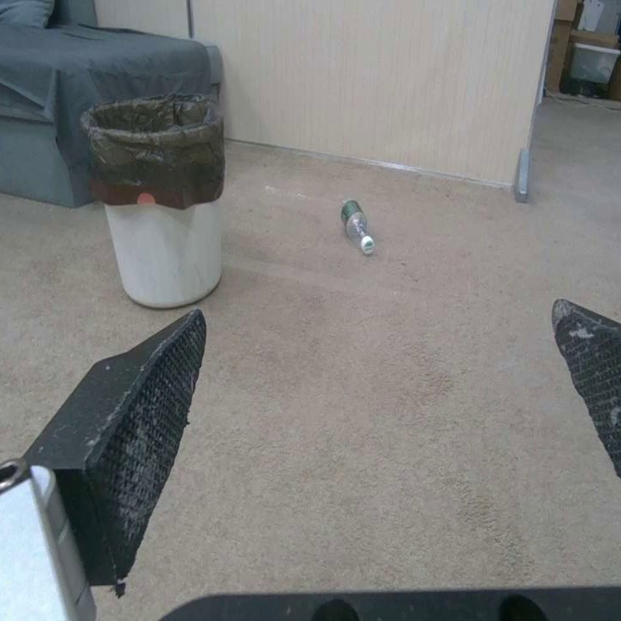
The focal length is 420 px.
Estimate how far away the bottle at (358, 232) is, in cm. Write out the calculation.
True span ~ 13.0 cm
Edge pixels: (347, 200), (366, 254)
Apparent span = sqrt((366 - 347)**2 + (254 - 200)**2) = 57 px
Distance from the camera = focal length * true span / apparent span = 420 * 13.0 / 57 = 95.8 cm
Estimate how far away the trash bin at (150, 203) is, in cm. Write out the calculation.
True span ~ 18.9 cm
Edge pixels: (105, 210), (220, 193)
Apparent span = sqrt((220 - 105)**2 + (210 - 193)**2) = 116 px
Distance from the camera = focal length * true span / apparent span = 420 * 18.9 / 116 = 68.4 cm
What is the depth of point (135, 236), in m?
0.70
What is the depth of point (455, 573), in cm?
41.8
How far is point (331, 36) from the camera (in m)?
1.41
